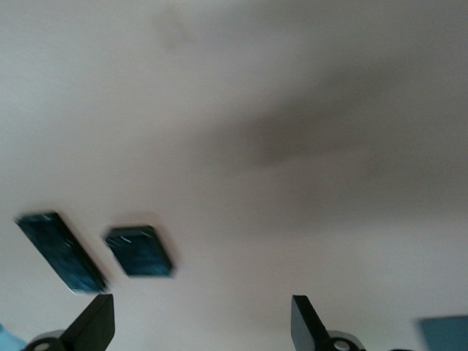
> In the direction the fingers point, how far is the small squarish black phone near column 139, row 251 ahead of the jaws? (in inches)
Approx. 8.5 in
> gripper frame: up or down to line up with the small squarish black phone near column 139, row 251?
Down
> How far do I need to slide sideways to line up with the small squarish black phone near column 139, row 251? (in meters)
Left 0.095 m
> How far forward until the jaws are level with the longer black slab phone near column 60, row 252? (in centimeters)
Approx. 26.0 cm
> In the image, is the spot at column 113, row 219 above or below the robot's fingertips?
Above
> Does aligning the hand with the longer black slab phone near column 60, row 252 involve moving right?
No
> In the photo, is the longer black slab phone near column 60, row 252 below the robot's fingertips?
No
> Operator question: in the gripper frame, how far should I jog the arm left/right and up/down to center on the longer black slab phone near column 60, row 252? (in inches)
Left 8.7 in; down 2.1 in
